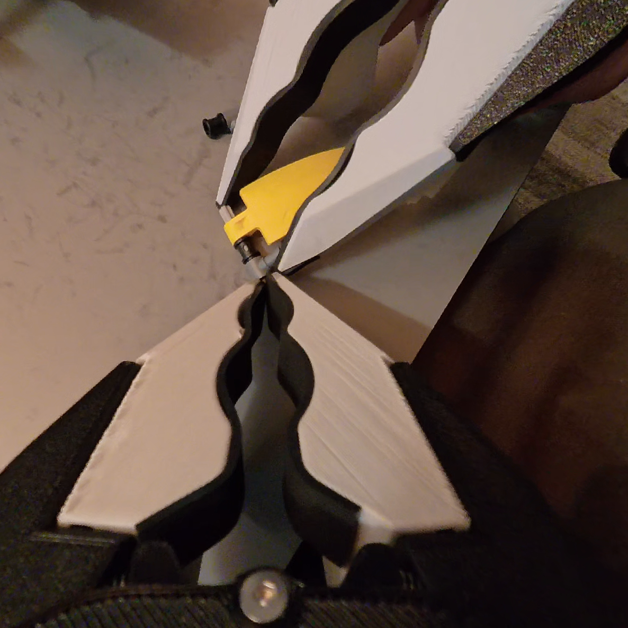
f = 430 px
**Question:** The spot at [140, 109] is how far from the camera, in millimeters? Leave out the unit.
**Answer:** 172

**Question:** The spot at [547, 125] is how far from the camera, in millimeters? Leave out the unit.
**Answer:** 216

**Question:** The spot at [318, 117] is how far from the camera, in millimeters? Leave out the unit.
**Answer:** 172

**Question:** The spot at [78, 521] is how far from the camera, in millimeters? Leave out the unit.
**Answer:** 60

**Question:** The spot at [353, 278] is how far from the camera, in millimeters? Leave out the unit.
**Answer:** 168

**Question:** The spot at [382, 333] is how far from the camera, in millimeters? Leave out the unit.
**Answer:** 163

